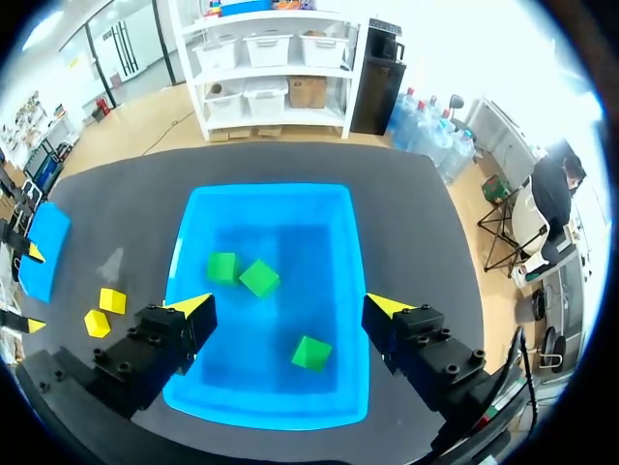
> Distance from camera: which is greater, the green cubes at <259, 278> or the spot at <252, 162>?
The spot at <252, 162> is further away.
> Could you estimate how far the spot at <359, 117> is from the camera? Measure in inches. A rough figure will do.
Maybe 54in.
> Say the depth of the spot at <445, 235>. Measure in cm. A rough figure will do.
Its depth is about 26cm.
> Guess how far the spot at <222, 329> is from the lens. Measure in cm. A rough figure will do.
The camera is 20cm from the spot at <222, 329>.
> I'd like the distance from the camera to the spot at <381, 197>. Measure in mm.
Estimated at 294mm.
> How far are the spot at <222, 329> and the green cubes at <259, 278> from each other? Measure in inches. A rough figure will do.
Close to 3in.
